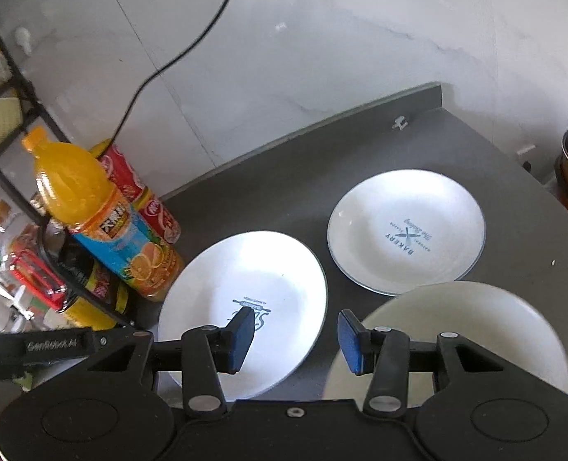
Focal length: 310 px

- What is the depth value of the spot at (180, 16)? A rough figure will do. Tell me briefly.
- 0.32 m, roughly.
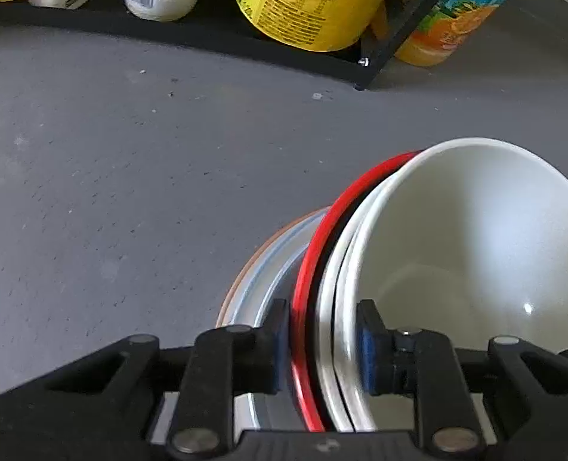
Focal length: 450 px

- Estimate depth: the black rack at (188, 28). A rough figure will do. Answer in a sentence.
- The black rack at (188, 28) sits about 0.27 m away.
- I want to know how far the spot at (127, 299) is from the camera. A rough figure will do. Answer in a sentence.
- The depth is 0.24 m.
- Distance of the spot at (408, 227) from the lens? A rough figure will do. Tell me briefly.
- Roughly 0.18 m from the viewpoint.
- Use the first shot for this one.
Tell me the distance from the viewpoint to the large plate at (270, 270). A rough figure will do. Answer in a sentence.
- Its depth is about 0.37 m.
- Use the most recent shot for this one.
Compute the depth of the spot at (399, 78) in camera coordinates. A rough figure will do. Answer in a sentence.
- That's 0.35 m.
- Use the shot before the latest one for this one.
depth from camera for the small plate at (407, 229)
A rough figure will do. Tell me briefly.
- 0.34 m or so.
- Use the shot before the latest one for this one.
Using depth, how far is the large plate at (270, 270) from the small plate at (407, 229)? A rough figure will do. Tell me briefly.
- Somewhere around 0.17 m.
